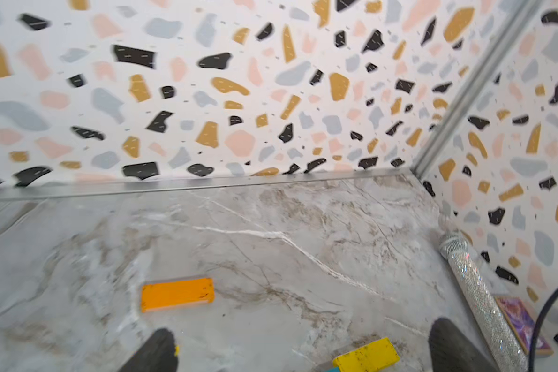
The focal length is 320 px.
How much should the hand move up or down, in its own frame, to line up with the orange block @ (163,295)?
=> down: 0.23 m
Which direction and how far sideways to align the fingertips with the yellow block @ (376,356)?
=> right: 0.11 m
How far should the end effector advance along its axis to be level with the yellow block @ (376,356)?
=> ~0.20 m
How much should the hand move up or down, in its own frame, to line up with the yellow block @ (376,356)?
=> down: 0.31 m
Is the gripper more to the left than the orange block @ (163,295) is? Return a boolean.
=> false
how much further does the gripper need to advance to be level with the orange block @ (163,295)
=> ~0.22 m
